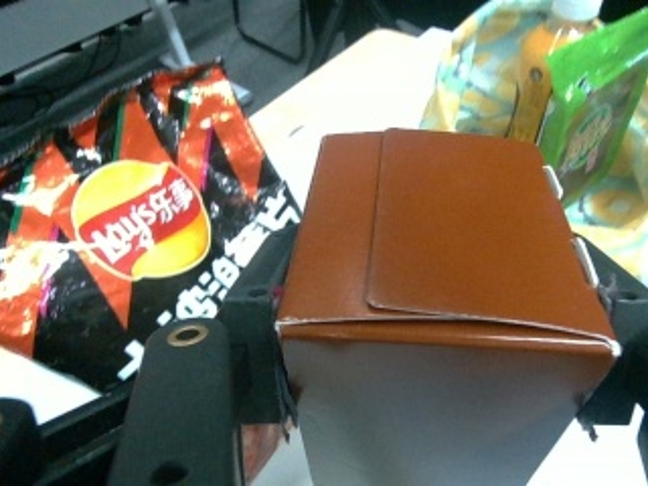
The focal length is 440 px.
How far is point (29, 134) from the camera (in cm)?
146.3
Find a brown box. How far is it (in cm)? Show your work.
Position in the image: (448, 335)
Edge pixels: (280, 307), (602, 307)
Apparent span = 602 - 280 = 322 px
True span ≈ 5.2 cm
Distance = focal length · true span / apparent span = 440 · 5.2 / 322 = 7.1 cm
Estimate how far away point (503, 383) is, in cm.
7.3
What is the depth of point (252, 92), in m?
1.572
